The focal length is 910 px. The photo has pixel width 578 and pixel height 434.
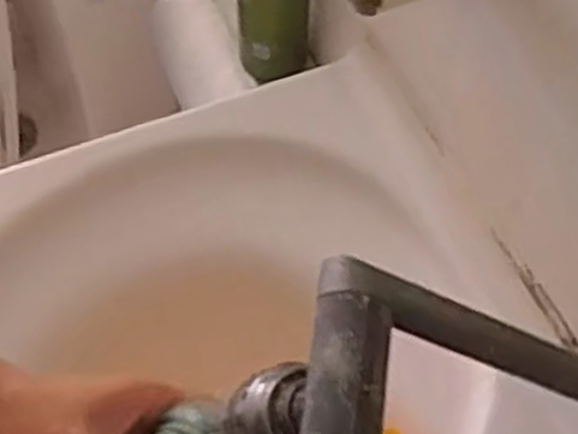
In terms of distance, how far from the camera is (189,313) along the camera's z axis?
697 millimetres

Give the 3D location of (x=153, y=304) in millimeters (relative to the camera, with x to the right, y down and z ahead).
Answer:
(-103, 67, 692)

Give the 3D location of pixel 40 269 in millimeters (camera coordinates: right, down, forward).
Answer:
(-182, 39, 666)

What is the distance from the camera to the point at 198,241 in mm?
680

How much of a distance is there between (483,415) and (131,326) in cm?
27.3

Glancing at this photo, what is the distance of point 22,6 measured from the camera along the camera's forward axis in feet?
4.55

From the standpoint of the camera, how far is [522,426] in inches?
21.92

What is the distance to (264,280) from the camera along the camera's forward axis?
693 mm

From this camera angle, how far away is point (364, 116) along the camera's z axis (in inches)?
27.13

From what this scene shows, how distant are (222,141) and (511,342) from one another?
37.2 centimetres

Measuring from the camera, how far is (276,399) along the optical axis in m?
0.33

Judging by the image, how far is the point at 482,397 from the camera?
57.4cm

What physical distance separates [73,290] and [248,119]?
18.4 cm

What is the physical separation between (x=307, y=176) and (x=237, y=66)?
0.26 m

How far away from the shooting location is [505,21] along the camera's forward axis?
0.65 m

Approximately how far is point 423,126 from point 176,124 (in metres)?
0.19

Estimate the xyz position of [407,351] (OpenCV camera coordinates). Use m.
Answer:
(0.075, 0.085, 0.581)
